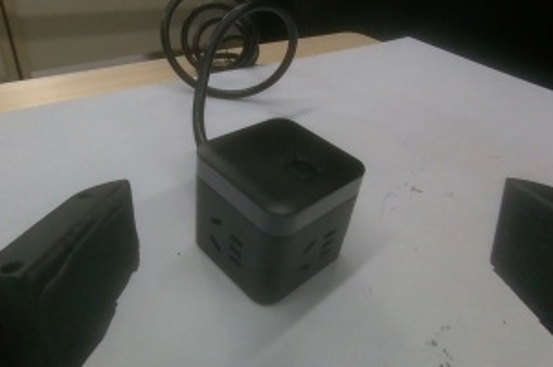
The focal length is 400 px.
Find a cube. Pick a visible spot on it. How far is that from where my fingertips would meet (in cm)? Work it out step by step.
Where the fingertips would meet: at (309, 197), depth ≈ 11.4 cm
Cube: at (278, 204), depth ≈ 15.2 cm
Forward = object depth - fingertip depth = 15.2 - 11.4 = 3.8 cm
Right of the fingertips ≈ -0.9 cm
Down from the fingertips ≈ 0.5 cm
Distance = sqrt(forward^2 + right^2 + down^2) = sqrt(3.8^2 + (-0.9)^2 + 0.5^2) = 3.9 cm
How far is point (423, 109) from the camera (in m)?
0.38
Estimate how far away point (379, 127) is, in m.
0.34
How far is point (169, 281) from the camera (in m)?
0.18
